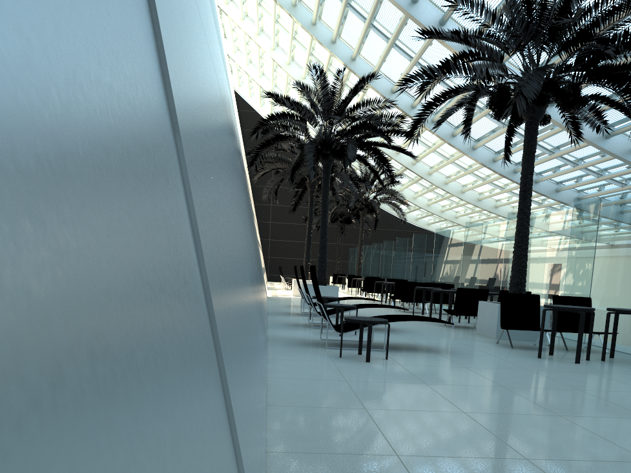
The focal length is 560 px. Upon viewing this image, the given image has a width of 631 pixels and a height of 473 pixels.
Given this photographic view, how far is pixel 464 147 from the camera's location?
2295 centimetres

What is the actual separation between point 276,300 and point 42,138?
18.0 meters

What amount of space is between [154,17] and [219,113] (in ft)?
12.3

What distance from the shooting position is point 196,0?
5082 mm

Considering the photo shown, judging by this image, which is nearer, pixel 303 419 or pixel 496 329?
pixel 303 419

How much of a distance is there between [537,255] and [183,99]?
11.9 m

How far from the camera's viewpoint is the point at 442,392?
5.22 m

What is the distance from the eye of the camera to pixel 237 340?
261 cm

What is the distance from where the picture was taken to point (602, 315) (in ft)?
32.6

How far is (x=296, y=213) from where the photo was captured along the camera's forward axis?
41.1m

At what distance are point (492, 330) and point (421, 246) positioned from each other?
1147cm

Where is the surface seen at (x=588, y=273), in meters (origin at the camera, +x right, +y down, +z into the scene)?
(5.04, 0.68, 10.45)

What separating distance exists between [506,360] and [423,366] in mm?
1594

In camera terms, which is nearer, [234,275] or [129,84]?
[129,84]

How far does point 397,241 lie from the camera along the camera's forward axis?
24.6m

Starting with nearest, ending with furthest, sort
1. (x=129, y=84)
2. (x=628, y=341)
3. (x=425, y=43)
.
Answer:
(x=129, y=84), (x=628, y=341), (x=425, y=43)

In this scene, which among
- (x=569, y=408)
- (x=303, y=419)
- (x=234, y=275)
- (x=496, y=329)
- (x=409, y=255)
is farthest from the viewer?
(x=409, y=255)

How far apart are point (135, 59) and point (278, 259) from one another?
3952 centimetres

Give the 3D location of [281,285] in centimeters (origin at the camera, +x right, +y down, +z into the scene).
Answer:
(-193, 281, 3235)

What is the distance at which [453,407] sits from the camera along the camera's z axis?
15.1 feet

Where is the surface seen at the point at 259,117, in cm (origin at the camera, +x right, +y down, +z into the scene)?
(-392, -813, 4124)

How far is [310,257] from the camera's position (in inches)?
872
